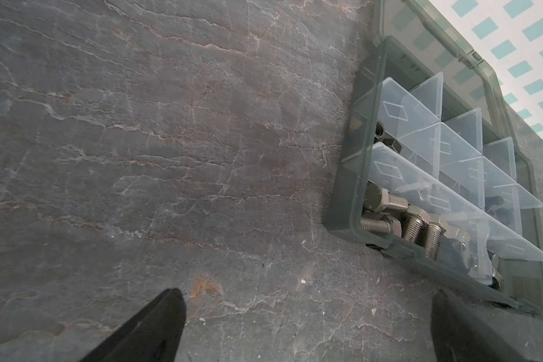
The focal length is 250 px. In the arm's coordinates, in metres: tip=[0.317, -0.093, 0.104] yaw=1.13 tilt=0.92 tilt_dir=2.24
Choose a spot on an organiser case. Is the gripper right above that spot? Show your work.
Organiser case: pixel (344, 194)
Going straight down, the gripper lands at: (231, 282)
Error right in the picture: about 0.079 m
Error up in the picture: about 0.059 m
Picture right, in the arm's axes = (cos(yaw), sin(yaw)) = (cos(1.13), sin(1.13)) = (0.427, 0.904)
Picture up, in the arm's axes = (-sin(yaw), cos(yaw)) = (-0.904, 0.427)
Move = error right * picture right + error up * picture up = 0.079 * (0.427, 0.904) + 0.059 * (-0.904, 0.427) = (-0.020, 0.097) m
Goal = tip + move = (0.317, -0.093) + (-0.020, 0.097) = (0.297, 0.004) m
Length of the move = sqrt((-0.020)^2 + 0.097^2) = 0.099 m
Lined up (within 0.02 m)? 0.099 >= 0.02, so no
